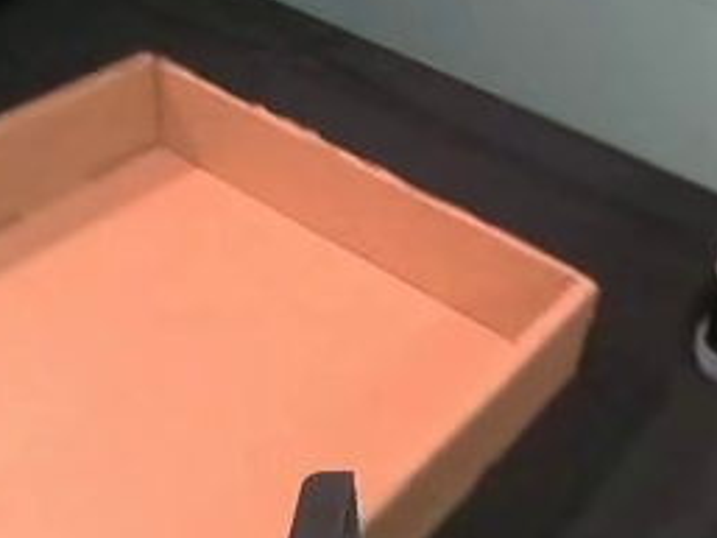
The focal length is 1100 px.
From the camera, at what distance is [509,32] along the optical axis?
0.806 meters

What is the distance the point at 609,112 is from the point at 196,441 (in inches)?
20.79

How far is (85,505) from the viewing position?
32.1cm

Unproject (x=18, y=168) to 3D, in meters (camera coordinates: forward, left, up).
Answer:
(0.401, 0.118, 0.036)

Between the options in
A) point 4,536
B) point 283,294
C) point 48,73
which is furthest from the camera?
point 48,73

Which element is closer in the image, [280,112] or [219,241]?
[219,241]

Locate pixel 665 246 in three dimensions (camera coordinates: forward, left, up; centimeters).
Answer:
(41.8, -11.9, 0.8)

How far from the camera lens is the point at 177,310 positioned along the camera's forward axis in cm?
38.0

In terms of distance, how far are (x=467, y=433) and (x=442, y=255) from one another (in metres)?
0.089

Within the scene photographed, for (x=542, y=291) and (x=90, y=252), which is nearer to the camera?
(x=542, y=291)

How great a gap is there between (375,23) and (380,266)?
20.85 inches

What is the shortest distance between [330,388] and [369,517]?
0.280ft

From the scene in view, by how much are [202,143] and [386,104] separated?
90 mm

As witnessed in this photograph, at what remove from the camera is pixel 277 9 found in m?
0.540

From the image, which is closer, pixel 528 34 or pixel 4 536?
pixel 4 536

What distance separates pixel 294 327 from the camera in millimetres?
376

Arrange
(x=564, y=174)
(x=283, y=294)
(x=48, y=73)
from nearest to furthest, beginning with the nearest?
(x=283, y=294) < (x=564, y=174) < (x=48, y=73)

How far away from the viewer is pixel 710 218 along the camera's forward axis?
0.432 metres

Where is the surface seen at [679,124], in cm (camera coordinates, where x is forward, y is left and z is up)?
(75.0, -22.6, 10.1)

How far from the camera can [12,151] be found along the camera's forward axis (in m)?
0.396

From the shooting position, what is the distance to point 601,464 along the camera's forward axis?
1.115ft

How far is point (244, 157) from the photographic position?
0.421 metres

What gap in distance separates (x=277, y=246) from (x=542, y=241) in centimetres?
10.0
